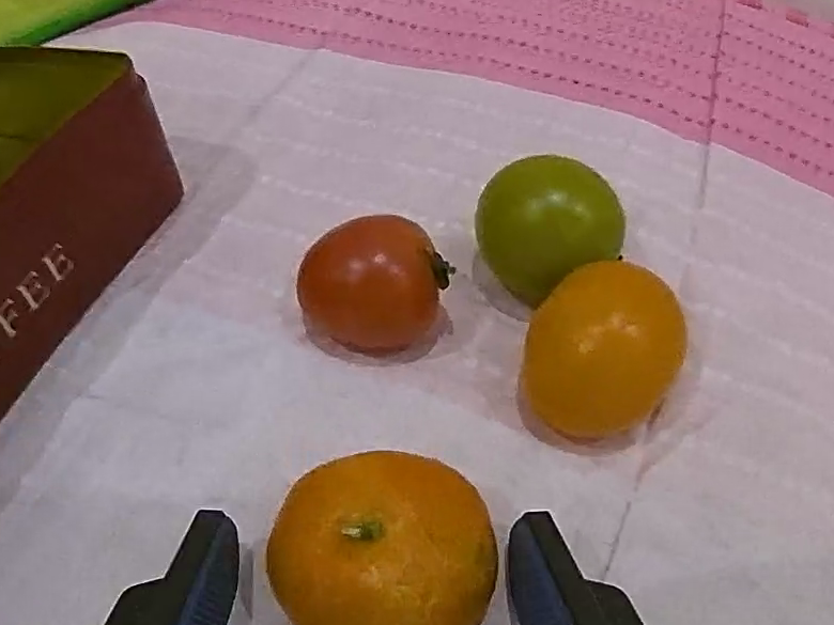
If the green tomato at pixel (550, 216) were nudged slightly to the left from the camera's view, would the green tomato at pixel (550, 216) and the red tomato at pixel (372, 279) end up further apart or closer together?
Answer:
closer together
If a robot asked for the item further right, in the camera's view, chose wrongly, which did it take, the red tomato at pixel (372, 279) or the green tomato at pixel (550, 216)?
Answer:
the red tomato
Rotate this image 180 degrees: would the green tomato at pixel (550, 216) then appear higher than the orange fruit at pixel (384, 558)?
Answer:
no
Would the camera flash's light be weaker by the time it reached the red tomato at pixel (372, 279) than at the orange fruit at pixel (384, 558)?
Answer:
yes
With image rows numbered from the top starting at zero, is the row number of the orange fruit at pixel (384, 558) larger than that of the red tomato at pixel (372, 279)?
Answer:
yes
